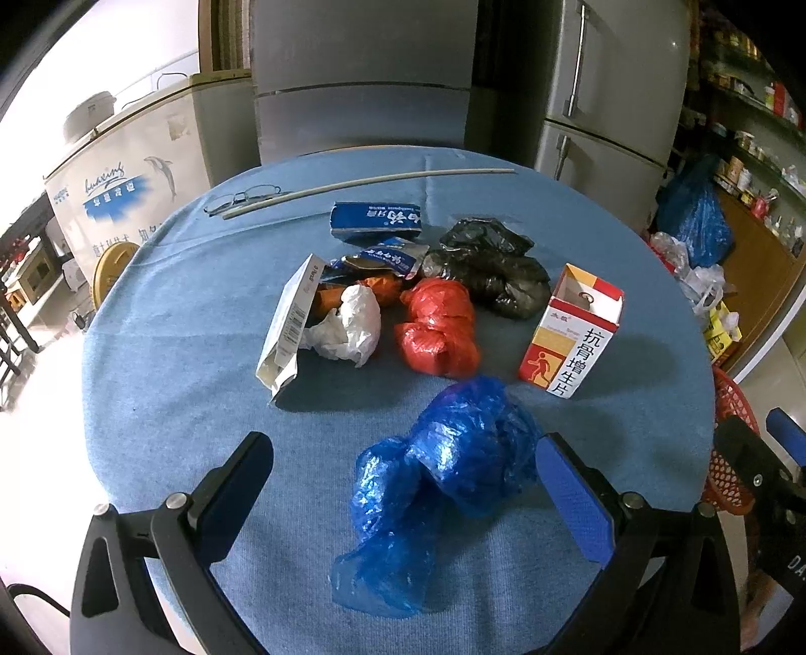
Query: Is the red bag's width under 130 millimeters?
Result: yes
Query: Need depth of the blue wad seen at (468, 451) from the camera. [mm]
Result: 132
